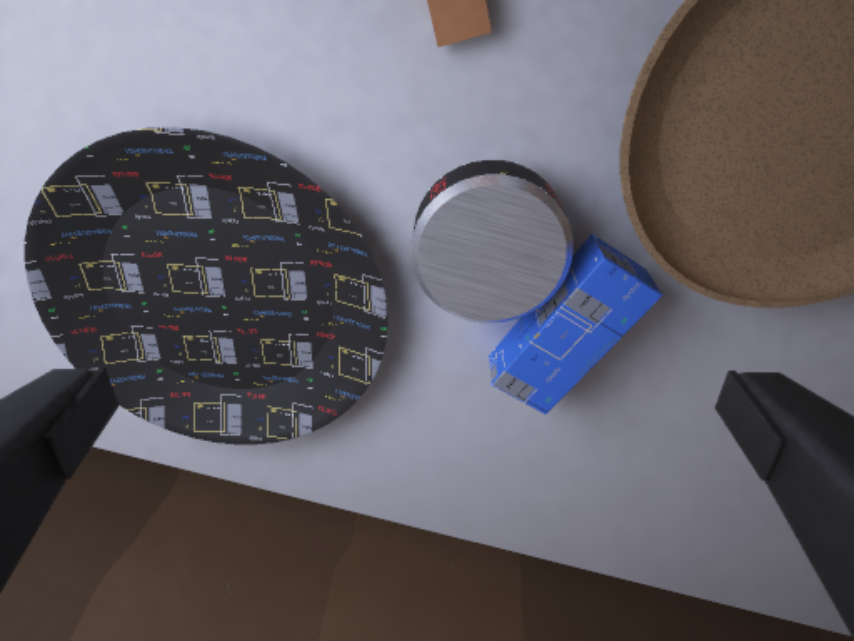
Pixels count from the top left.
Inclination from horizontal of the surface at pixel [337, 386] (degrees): 25
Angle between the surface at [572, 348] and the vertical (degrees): 90
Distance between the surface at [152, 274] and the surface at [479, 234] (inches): 8
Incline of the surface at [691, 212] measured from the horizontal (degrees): 0
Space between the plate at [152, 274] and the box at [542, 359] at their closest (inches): 3
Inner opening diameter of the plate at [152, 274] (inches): 8
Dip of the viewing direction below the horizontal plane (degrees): 59
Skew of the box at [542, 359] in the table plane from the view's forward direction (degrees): 28
